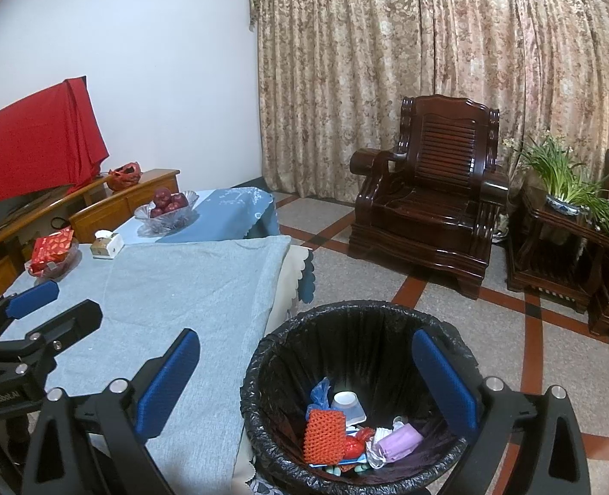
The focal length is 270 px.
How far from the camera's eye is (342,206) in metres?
2.338

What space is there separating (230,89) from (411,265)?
2.195 metres

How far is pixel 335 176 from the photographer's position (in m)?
2.355

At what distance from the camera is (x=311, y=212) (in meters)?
2.232

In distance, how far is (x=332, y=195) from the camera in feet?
8.053

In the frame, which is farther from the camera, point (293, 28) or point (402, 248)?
point (293, 28)

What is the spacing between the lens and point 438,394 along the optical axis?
0.278ft

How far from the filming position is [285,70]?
2.122 metres

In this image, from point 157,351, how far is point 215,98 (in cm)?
231.9

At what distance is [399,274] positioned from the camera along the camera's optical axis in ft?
4.505

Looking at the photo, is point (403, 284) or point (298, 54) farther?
point (298, 54)

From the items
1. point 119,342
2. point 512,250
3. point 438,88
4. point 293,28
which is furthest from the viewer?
point 293,28

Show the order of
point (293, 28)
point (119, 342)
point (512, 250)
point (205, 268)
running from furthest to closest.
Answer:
1. point (293, 28)
2. point (512, 250)
3. point (205, 268)
4. point (119, 342)

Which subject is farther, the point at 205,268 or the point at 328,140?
the point at 328,140

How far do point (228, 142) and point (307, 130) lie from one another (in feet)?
2.500

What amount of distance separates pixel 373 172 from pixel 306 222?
2.724 ft

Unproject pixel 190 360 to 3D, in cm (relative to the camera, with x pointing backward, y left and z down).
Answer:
(-9.9, 5.0, 4.9)

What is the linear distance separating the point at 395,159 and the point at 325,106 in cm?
90.8

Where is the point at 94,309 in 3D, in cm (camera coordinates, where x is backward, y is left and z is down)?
(-10.9, 11.7, 3.3)

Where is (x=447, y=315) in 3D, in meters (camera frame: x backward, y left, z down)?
(-1.062, -0.661, 0.312)

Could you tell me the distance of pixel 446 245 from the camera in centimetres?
116.0

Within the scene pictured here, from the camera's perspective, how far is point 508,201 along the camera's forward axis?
1407mm

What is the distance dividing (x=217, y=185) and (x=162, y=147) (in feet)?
2.250
